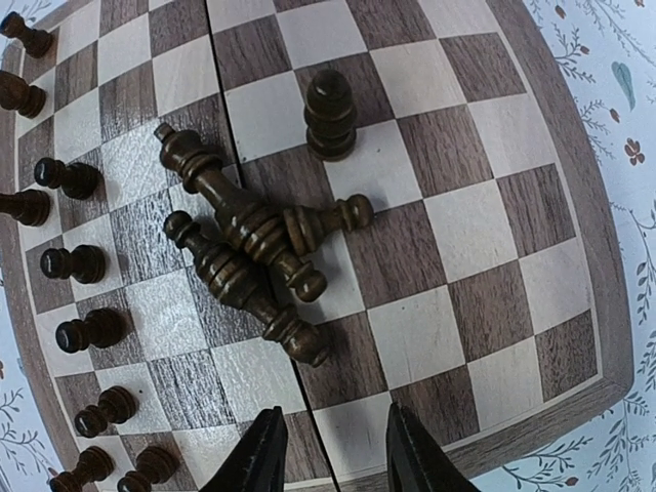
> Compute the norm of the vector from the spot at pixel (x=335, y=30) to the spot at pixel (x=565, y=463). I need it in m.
0.241
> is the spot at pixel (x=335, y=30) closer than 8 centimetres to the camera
no
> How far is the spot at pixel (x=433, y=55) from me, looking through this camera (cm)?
12.0
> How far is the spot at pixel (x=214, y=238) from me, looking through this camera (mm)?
117
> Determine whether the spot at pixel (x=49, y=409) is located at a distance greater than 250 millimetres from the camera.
no
